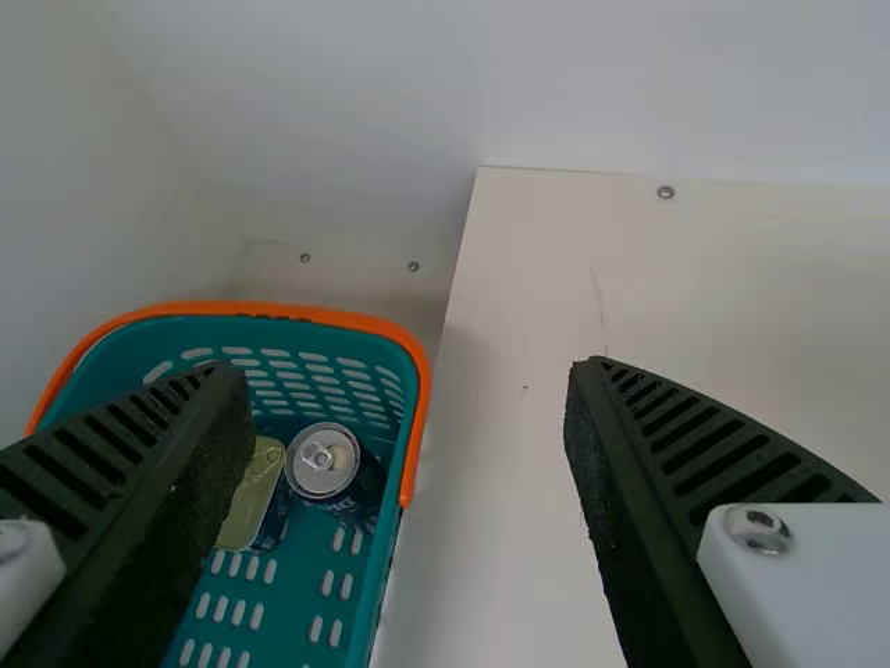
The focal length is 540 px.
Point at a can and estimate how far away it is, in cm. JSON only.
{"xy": [335, 473], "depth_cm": 37.4}
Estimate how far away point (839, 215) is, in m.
0.441
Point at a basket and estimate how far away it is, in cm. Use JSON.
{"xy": [298, 606], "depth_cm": 47.7}
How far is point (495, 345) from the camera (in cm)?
42.2
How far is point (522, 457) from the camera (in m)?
0.378
